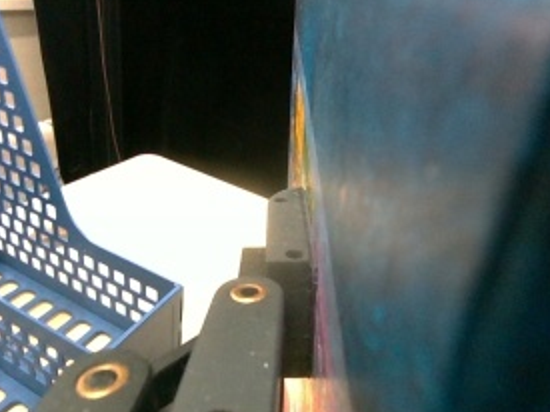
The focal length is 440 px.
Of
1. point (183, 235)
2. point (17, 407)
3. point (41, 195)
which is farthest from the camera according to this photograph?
point (183, 235)

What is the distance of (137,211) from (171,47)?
1124 millimetres

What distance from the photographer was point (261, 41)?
4.281 ft

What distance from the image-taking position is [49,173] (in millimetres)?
356

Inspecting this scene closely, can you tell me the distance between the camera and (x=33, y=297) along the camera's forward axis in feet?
1.379

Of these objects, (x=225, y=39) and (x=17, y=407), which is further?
(x=225, y=39)

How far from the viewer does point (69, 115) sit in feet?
4.993

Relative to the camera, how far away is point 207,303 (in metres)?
0.451

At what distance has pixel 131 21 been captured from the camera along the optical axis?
1.538m

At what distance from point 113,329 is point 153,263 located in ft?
0.358

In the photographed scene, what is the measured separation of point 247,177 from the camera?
1530 millimetres

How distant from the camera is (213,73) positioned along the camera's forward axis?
4.784 ft

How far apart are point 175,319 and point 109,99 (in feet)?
4.719

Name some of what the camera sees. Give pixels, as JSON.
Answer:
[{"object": "cover", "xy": [457, 157]}]

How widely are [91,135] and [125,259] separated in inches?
55.81

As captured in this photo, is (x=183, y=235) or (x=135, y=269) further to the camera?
(x=183, y=235)

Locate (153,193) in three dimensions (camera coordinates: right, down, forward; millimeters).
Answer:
(-174, -19, 621)

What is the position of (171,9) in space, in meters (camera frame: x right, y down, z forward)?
(-0.356, -0.674, 1.469)
